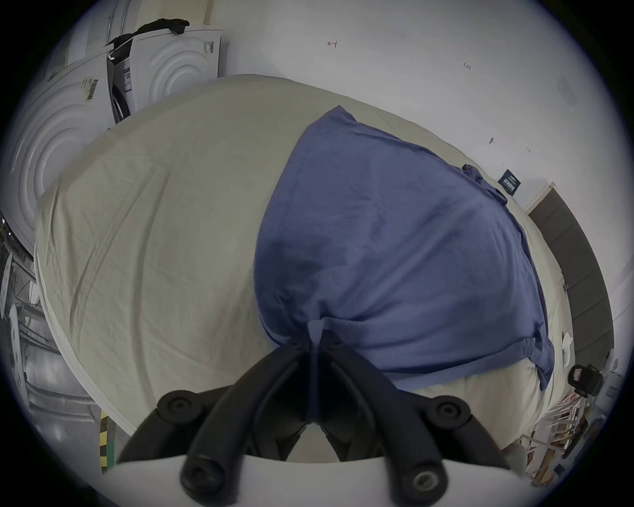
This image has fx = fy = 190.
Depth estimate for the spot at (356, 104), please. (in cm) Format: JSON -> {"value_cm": 55.5}
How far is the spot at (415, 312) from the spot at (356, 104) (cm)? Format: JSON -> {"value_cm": 74.8}
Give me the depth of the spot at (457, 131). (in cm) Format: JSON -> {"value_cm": 66.5}
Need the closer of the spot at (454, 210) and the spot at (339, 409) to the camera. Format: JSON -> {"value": "spot at (339, 409)"}
